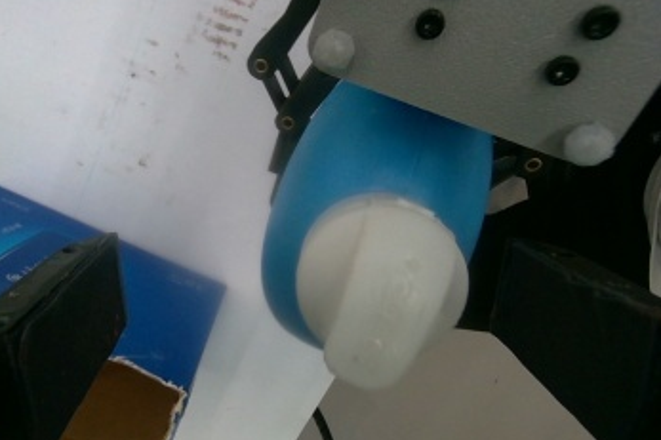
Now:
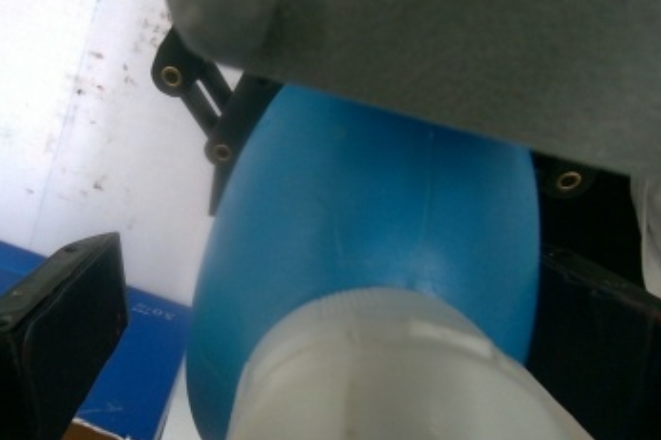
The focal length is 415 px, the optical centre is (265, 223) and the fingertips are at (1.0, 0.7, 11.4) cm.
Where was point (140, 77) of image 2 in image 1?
[190, 65]
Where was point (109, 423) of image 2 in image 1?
[154, 369]
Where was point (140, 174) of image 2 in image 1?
[181, 154]
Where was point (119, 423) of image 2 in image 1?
[162, 370]
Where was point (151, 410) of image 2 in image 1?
[186, 361]
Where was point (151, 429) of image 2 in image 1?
[188, 377]
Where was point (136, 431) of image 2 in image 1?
[176, 378]
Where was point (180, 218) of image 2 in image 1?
[215, 196]
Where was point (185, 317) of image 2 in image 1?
[214, 288]
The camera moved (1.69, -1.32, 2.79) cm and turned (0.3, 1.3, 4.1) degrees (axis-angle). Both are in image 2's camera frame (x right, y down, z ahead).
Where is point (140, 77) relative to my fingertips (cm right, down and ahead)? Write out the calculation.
In image 1: (190, 65)
Lens distortion: small
Corrected for the turn = (190, 65) rotated by (-0.3, -1.3, -4.1) degrees = (169, 73)
Parallax in x = 169 - 140 = 29 px
Pixels from centre = 169 - 265 = -96 px
Depth = (focal length * move right - pixels from centre * move ahead) / parallax = (415 * 1.69 - (-96) * 2.79) / 29 = (701.35 - (-267.84)) / 29 = 969.19 / 29 = 33.4 cm
Right of the camera = (x - centre x) * depth / focal length = (140 - 265) * 33.4 / 415 = -10.1 cm
Down from the camera = (y - centre y) * depth / focal length = (77 - 223) * 33.4 / 415 = -11.8 cm
Offset = (right, down, depth) - fingertips = (-10.1, -11.8, 33.4) - (1.0, 0.7, 11.4) = (-11.1, -12.5, 22.0) cm
Between the fingers? no
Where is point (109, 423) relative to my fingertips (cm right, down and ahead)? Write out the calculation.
In image 1: (154, 369)
Lens distortion: small
Corrected for the turn = (154, 369) rotated by (-0.3, -1.3, -4.1) degrees = (155, 380)
Parallax in x = 155 - 109 = 46 px
Pixels from centre = 155 - 265 = -110 px
Depth = (focal length * move right - pixels from centre * move ahead) / parallax = (415 * 1.69 - (-110) * 2.79) / 46 = (701.35 - (-306.9)) / 46 = 1008.25 / 46 = 21.9 cm
Right of the camera = (x - centre x) * depth / focal length = (109 - 265) * 21.9 / 415 = -8.2 cm
Down from the camera = (y - centre y) * depth / focal length = (423 - 223) * 21.9 / 415 = 10.6 cm
Offset = (right, down, depth) - fingertips = (-8.2, 10.6, 21.9) - (1.0, 0.7, 11.4) = (-9.2, 9.9, 10.5) cm
Between the fingers? no
